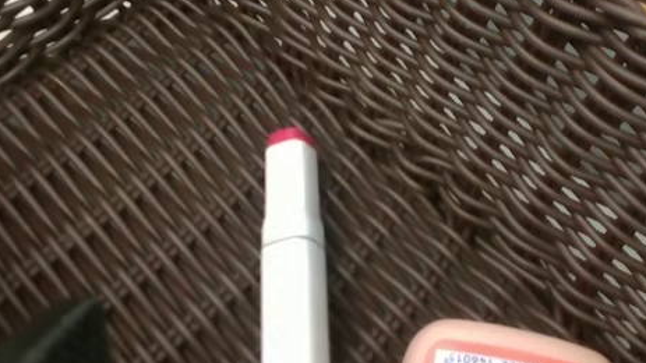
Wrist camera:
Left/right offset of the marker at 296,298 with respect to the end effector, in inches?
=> left: 0.9
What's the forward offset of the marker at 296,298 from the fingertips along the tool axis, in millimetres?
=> 91
